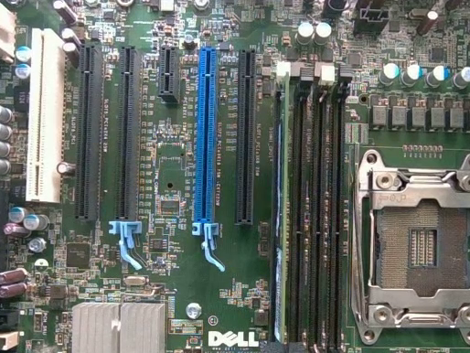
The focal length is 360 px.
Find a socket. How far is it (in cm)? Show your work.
Location: (423, 243)
Opposite edges: (421, 327), (423, 169)
Size in pixels = √((423 − 421)² + (327 − 169)²) = 158 px
Physical size ≈ 8.3 cm
Depth = focal length × physical size / size in pixels = 360 × 8.3 / 158 = 18.9 cm
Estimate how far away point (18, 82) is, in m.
0.19
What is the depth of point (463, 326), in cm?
18.8
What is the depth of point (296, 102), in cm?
18.9
